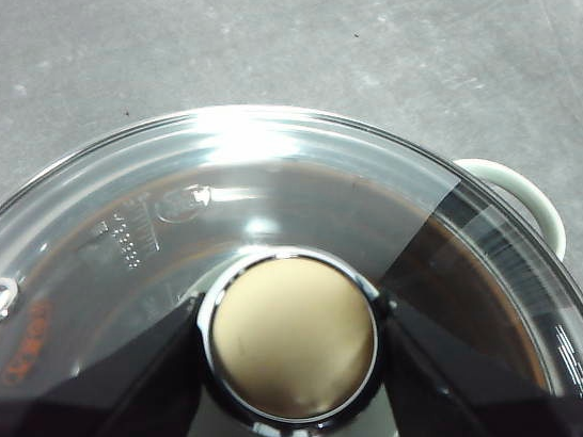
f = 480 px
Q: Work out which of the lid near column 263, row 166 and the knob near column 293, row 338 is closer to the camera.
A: The knob.
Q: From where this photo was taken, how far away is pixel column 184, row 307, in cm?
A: 12.0 cm.
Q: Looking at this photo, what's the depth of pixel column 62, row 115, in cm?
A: 38.9 cm.
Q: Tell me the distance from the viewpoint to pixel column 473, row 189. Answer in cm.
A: 20.9 cm.
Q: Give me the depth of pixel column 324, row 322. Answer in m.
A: 0.111 m.
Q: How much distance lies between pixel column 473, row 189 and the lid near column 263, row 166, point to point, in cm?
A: 9.2 cm.
